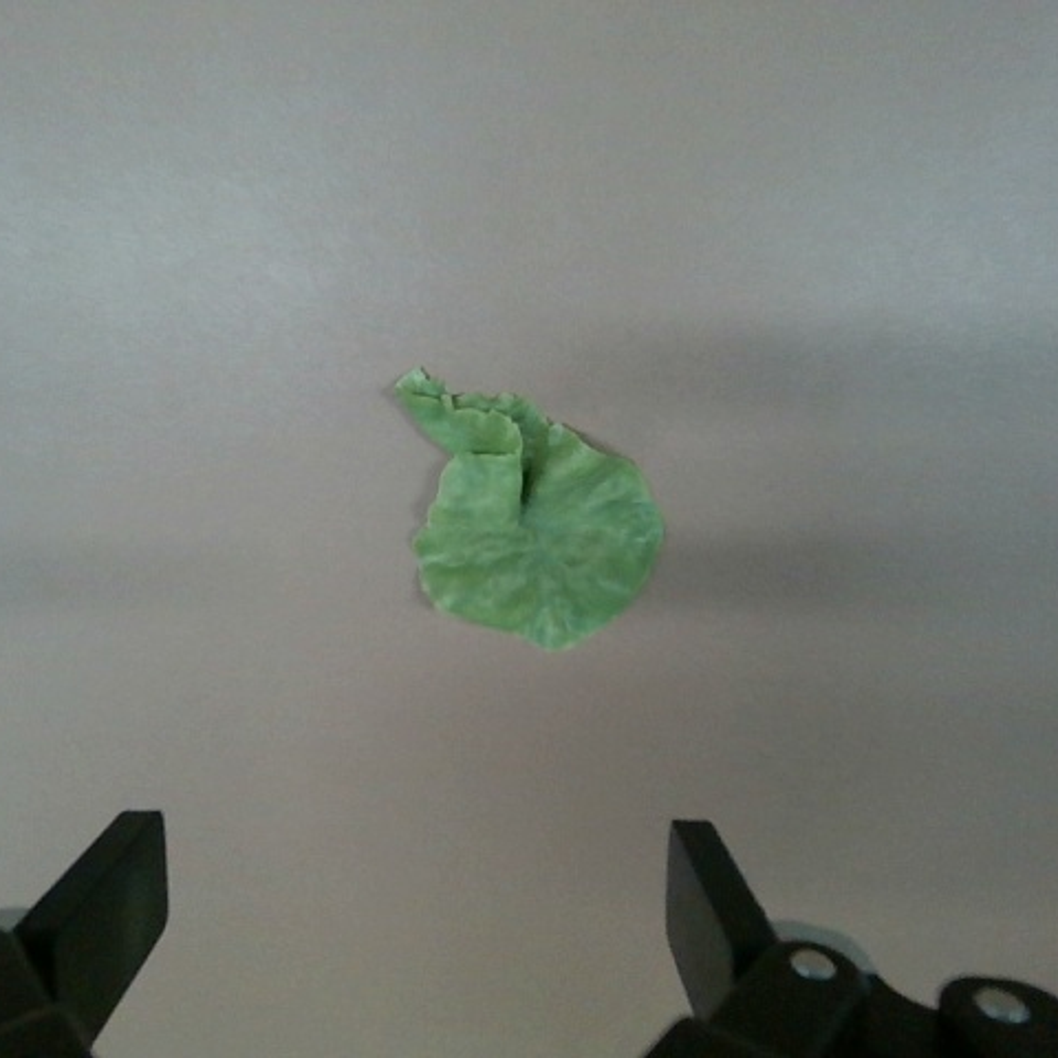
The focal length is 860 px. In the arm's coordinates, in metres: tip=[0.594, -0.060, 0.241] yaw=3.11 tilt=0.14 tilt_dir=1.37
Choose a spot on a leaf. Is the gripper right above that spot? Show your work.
Leaf: at (536, 545)
Where the gripper would land: (463, 548)
Error right in the image ≈ 0.035 m
Error up in the image ≈ 0.001 m
Image right, in the arm's axes = (cos(yaw), sin(yaw)) = (cos(3.11), sin(3.11)) = (-1.000, 0.032)
Image up, in the arm's axes = (-sin(yaw), cos(yaw)) = (-0.032, -1.000)
Move = error right * image right + error up * image up = 0.035 * (-1.000, 0.032) + 0.001 * (-0.032, -1.000) = (-0.035, 0.000) m
Goal = tip + move = (0.594, -0.060) + (-0.035, 0.000) = (0.559, -0.060) m
Distance to move = sqrt((-0.035)^2 + 0.000^2) = 0.035 m
Lined up (within 0.02 m)? 0.035 >= 0.02, so no
